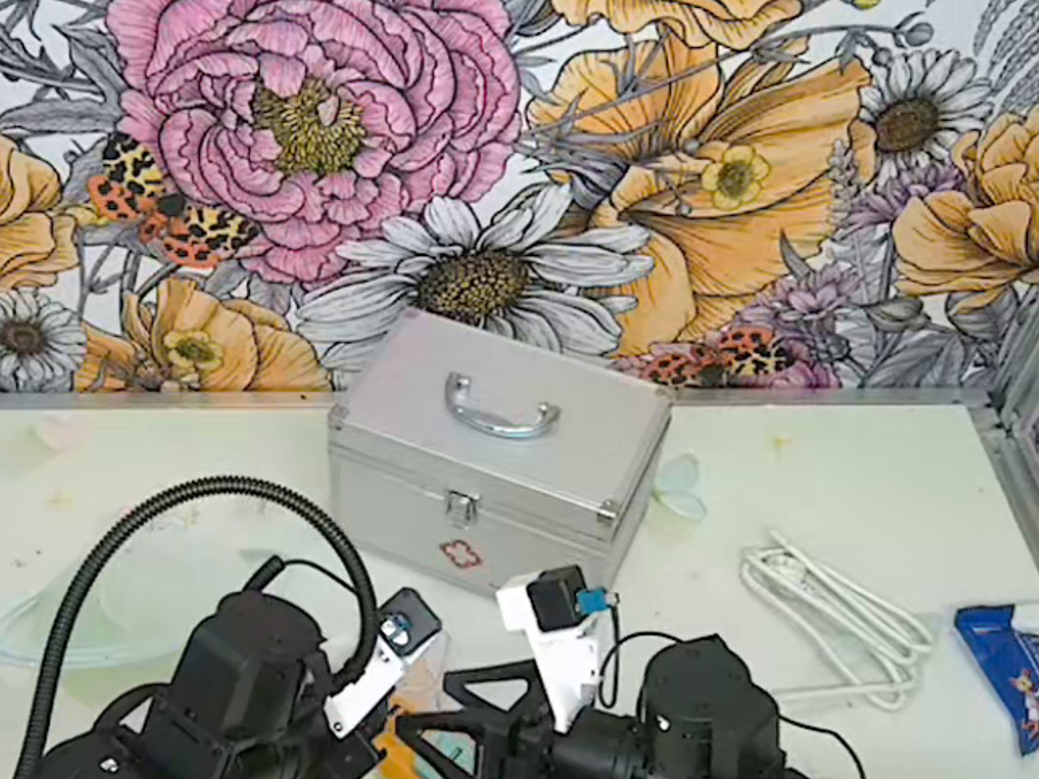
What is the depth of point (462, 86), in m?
1.015
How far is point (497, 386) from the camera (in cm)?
103.5
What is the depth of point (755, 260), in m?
1.154
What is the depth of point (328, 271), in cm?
115.6
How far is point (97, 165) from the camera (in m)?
1.065
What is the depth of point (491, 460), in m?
0.976
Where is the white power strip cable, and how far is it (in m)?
(875, 649), 1.031 m
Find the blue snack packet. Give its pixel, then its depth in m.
(1025, 671), 0.997 m
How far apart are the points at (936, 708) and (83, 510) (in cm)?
77.1
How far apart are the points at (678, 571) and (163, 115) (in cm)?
60.0
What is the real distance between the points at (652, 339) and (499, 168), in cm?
26.3
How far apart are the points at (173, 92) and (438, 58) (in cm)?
22.1
